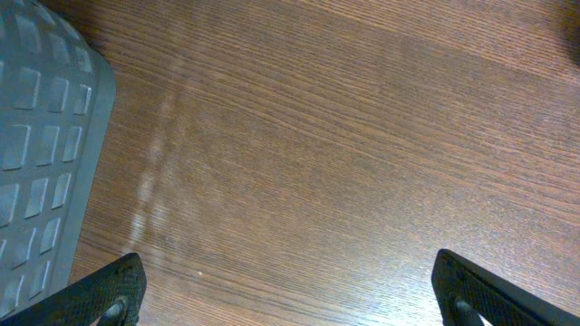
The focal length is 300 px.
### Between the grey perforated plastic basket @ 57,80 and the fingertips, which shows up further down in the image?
The fingertips.

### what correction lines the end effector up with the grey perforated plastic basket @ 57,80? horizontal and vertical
Left: 0.146m / up: 0.039m.

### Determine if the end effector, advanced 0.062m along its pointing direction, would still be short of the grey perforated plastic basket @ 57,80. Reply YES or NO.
YES.

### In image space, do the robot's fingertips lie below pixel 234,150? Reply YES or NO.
YES.

